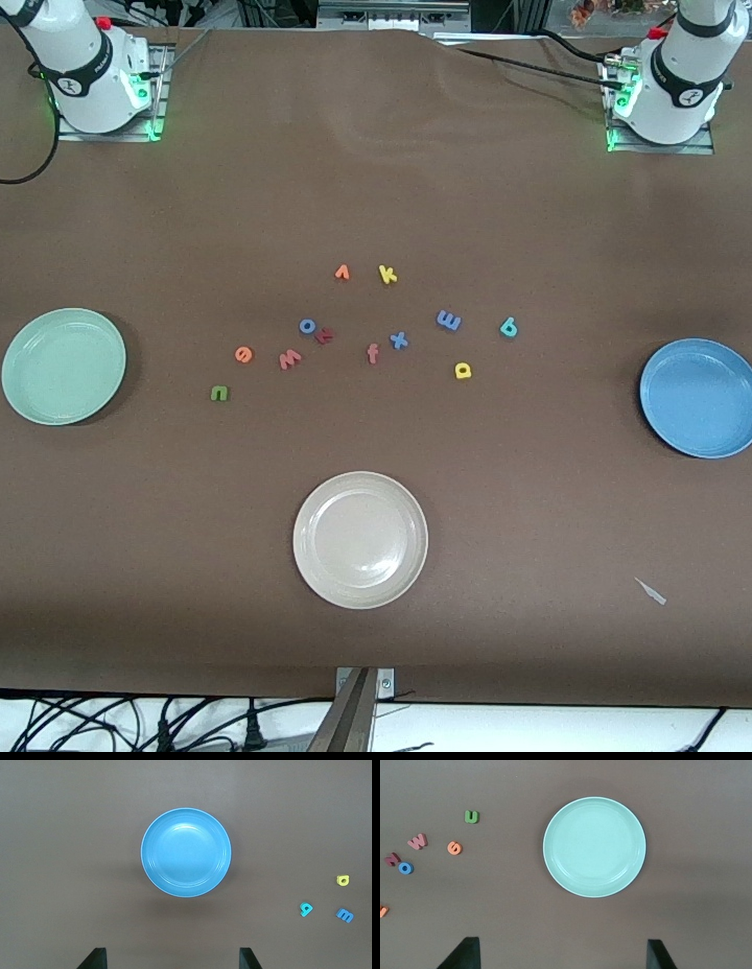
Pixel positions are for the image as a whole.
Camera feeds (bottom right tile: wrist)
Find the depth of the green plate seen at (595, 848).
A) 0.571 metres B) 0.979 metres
A) 0.571 metres
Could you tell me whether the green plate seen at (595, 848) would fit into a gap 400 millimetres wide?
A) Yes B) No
A) Yes
